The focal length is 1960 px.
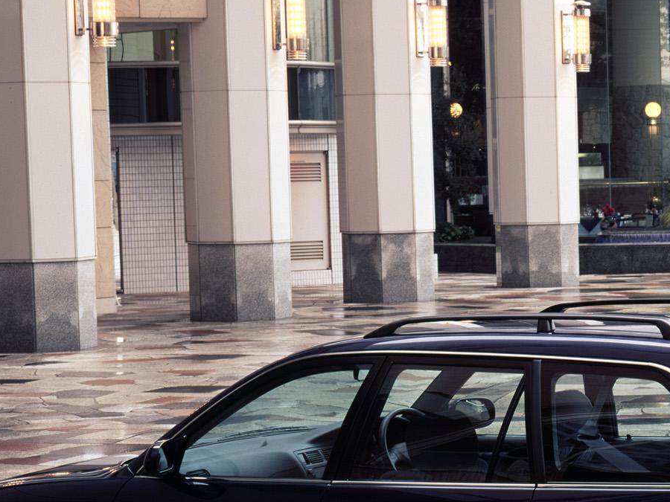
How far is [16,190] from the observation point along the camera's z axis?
22.6 metres

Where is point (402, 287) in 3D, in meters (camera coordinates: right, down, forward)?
(0.99, 0.53, 28.71)

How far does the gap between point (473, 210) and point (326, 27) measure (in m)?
8.58

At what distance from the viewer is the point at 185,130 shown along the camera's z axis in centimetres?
2667

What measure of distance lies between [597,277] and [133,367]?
1829cm

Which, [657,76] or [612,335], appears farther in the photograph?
[657,76]

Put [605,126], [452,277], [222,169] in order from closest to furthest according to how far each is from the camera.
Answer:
[222,169], [452,277], [605,126]

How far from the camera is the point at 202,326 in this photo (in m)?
26.3

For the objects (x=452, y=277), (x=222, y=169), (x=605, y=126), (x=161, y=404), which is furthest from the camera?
(x=605, y=126)

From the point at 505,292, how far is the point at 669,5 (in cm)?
1778

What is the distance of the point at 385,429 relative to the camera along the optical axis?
679 centimetres

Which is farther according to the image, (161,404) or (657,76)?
(657,76)

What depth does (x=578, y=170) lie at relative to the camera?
40942 millimetres

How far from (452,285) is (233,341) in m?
11.2

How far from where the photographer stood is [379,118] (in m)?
28.4

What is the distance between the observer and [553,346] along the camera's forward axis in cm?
652

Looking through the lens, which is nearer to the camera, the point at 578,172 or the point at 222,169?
the point at 222,169

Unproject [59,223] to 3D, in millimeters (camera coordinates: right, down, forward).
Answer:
(-3150, -307, 22740)

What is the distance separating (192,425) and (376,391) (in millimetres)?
785

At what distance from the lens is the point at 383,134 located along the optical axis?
28371 millimetres

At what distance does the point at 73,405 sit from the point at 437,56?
13921 mm

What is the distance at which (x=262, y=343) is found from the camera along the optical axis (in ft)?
74.7

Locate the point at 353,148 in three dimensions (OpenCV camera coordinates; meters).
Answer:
(0.28, -1.49, 28.59)
